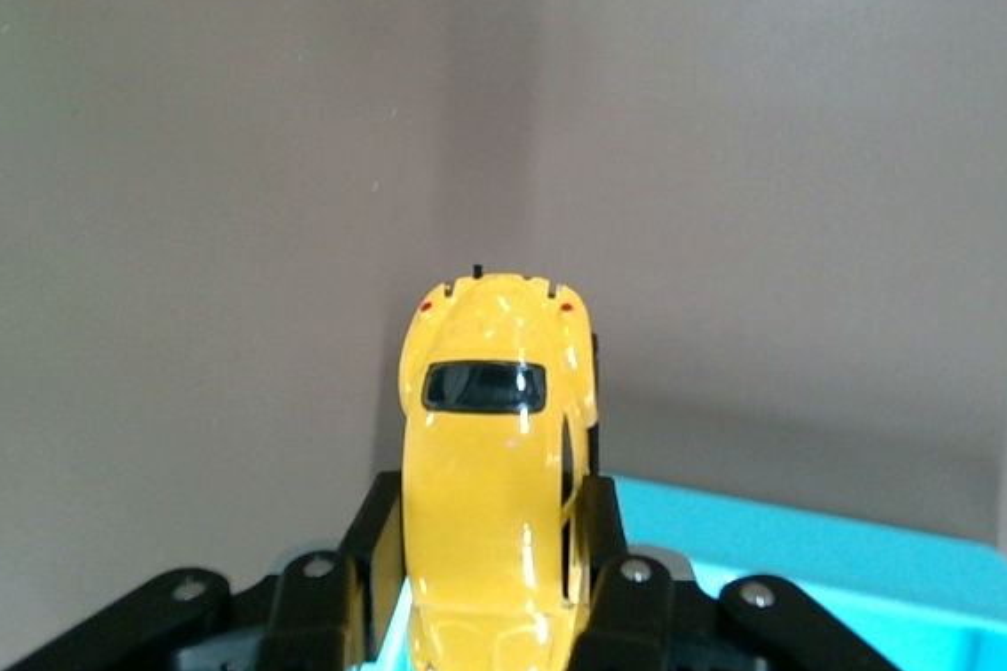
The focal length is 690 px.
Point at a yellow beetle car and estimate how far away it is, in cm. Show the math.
Position in the image: (498, 352)
Opposite edges: (402, 477), (583, 477)
Size in the image = 583 - 402 = 181 px
Real size ≈ 3.8 cm
Distance = focal length * real size / size in the image = 690 * 3.8 / 181 = 14.5 cm
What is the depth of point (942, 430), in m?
0.356
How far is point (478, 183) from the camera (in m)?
0.374
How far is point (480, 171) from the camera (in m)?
0.373
